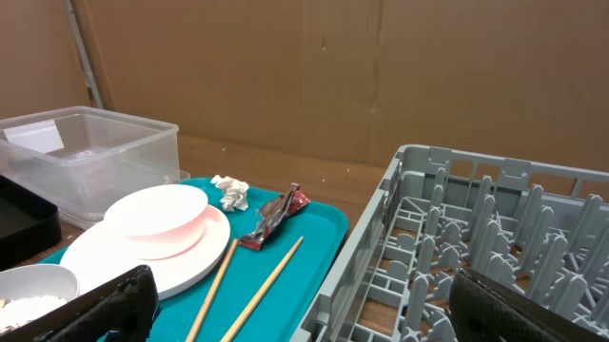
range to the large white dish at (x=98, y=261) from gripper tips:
13.9 inches
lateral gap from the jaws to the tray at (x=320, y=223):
right by 1.0 inches
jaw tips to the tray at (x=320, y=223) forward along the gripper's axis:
11.7 inches
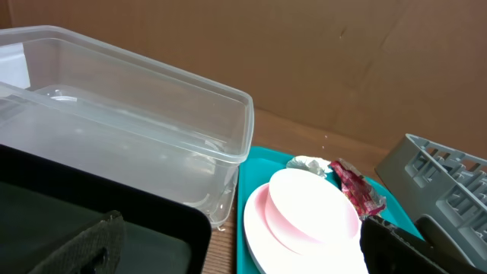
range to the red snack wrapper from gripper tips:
14.3 inches
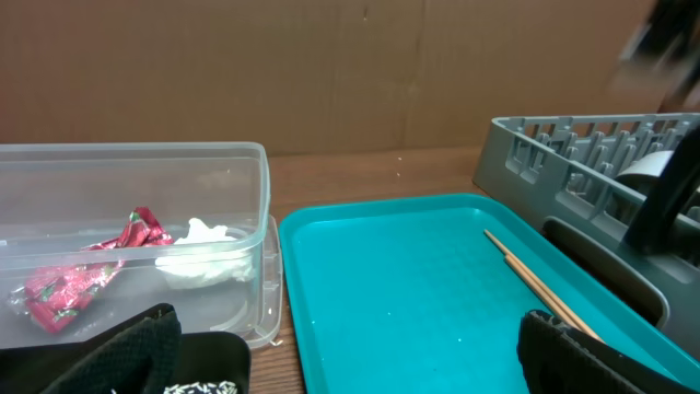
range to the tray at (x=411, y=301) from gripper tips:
10.1 inches
